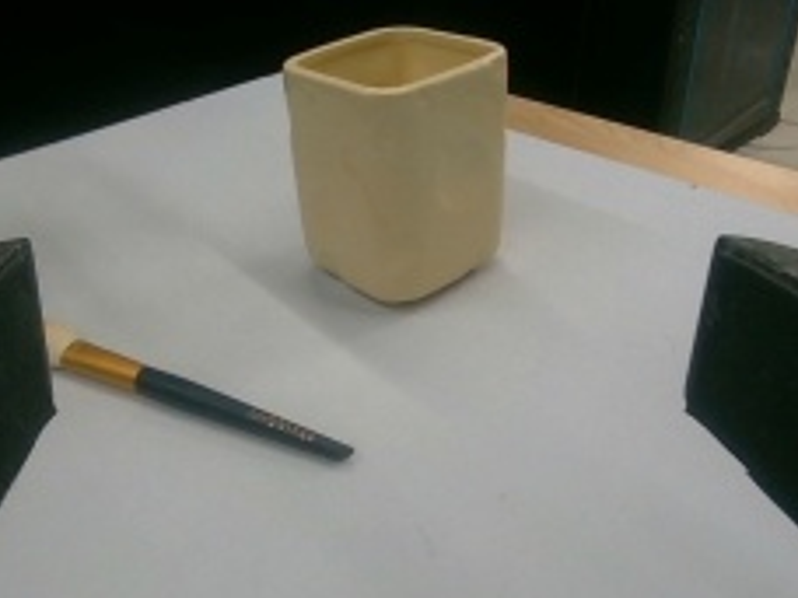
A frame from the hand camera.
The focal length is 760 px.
Query: Knock the makeup brush @ <75, 354> into the cup @ <393, 92>: which way does the cup @ <393, 92> go on camera, right or left?
Result: right
Query: When swapping the cup @ <393, 92> and the makeup brush @ <75, 354>, which object travels toward the left of the frame: the cup @ <393, 92> or the makeup brush @ <75, 354>?
Result: the cup
